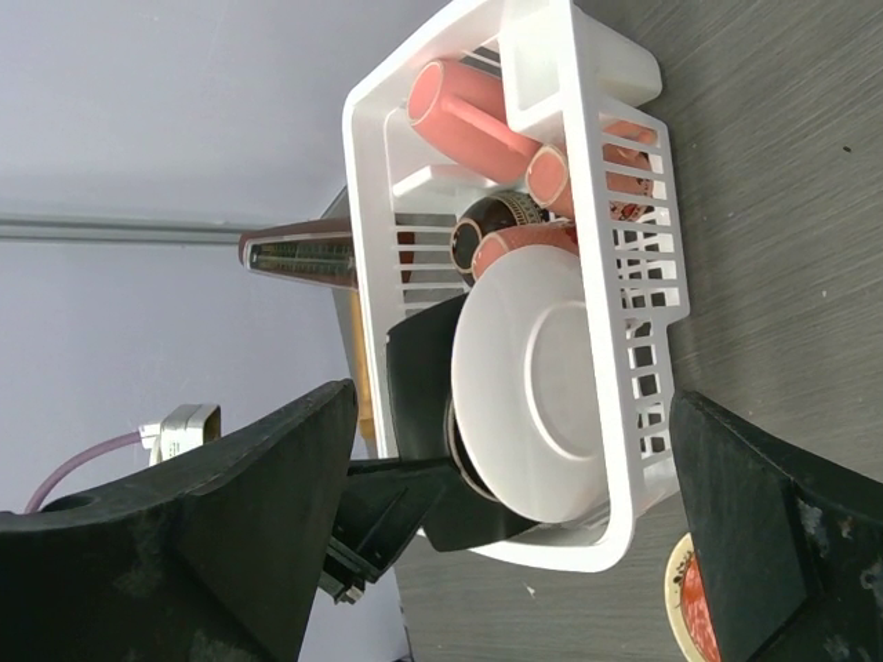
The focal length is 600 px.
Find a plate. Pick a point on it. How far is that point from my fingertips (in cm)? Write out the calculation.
Where the fingertips would meet: at (508, 400), depth ≈ 14.9 cm
Plate: at (523, 366), depth ≈ 38.7 cm
Ahead = object depth − fingertip depth = 38.7 − 14.9 = 23.8 cm
Right of the fingertips ≈ 0.5 cm
Down from the fingertips ≈ 0.5 cm
Straight-line distance = √(ahead² + right² + down²) = √(23.8² + 0.5² + 0.5²) = 23.8 cm
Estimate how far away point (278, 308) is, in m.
1.001
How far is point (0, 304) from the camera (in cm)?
76.8
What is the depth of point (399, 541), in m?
0.381
